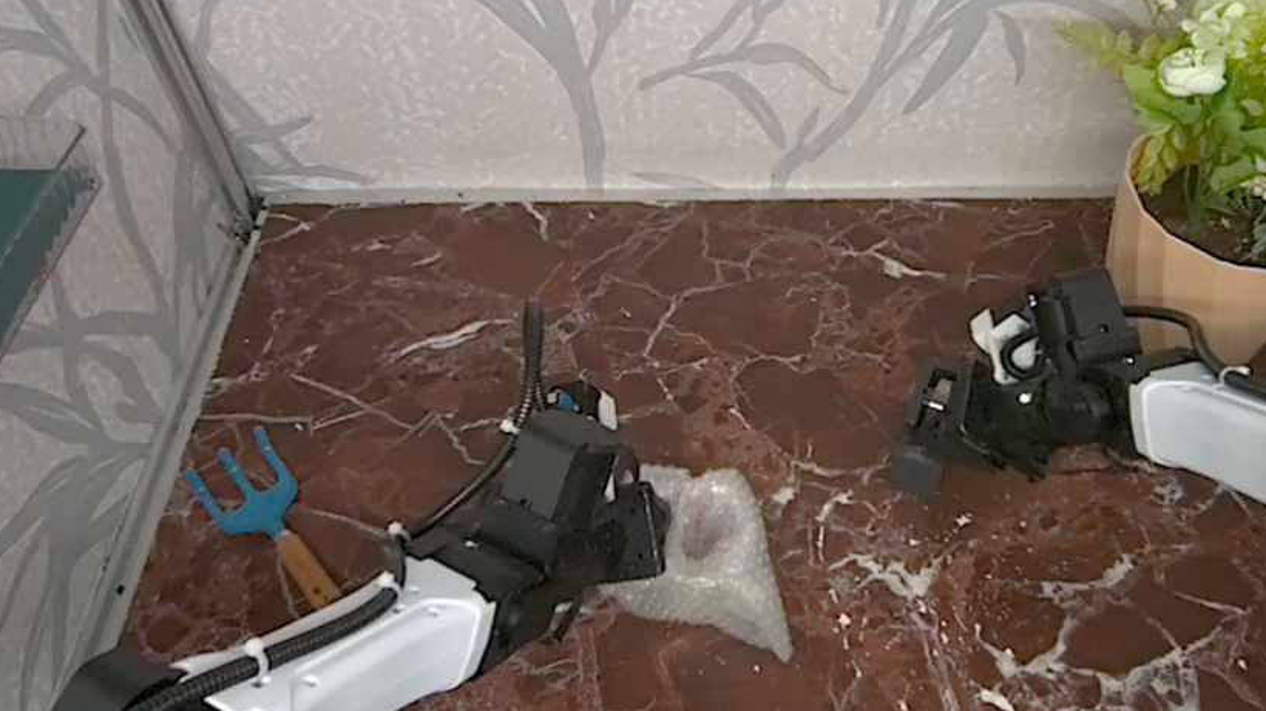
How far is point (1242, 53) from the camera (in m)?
0.888
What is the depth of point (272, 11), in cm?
108.5
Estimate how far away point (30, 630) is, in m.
0.915
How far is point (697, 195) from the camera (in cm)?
124.8
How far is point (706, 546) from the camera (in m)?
0.898
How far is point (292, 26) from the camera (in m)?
1.096
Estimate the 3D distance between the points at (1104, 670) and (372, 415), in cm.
67.6
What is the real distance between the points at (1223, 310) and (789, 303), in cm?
40.0
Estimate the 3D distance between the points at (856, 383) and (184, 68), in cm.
71.5
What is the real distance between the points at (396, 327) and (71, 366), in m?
0.279
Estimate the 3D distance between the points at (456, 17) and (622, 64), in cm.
16.7
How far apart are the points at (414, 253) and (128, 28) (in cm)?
33.4
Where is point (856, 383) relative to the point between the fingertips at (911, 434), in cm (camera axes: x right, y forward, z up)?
-3.8, 9.7, 3.7
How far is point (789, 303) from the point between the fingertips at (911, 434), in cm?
21.9
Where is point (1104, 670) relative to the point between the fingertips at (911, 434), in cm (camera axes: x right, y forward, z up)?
14.1, -8.0, -17.8
